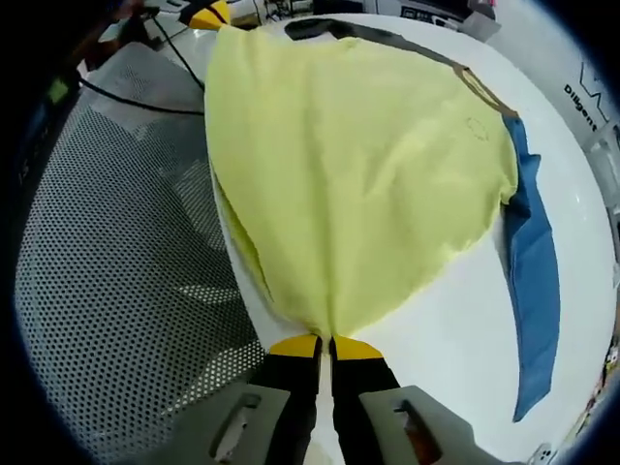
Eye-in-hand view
1. Tell me if pixel column 263, row 256 is farther away than pixel column 429, row 137. Yes or no?
No.
2. Which is at less depth: pixel column 339, row 101 or pixel column 334, row 190?
pixel column 334, row 190
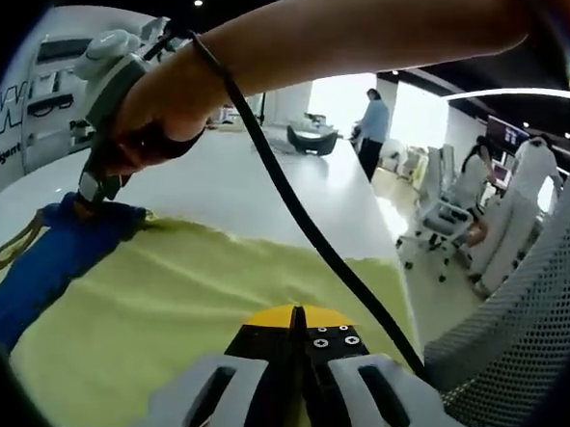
3. Tell me if pixel column 403, row 231 is farther away than pixel column 417, row 122. Yes or no?
No.
4. Which is at less depth: pixel column 181, row 140 or pixel column 408, row 149?
pixel column 181, row 140
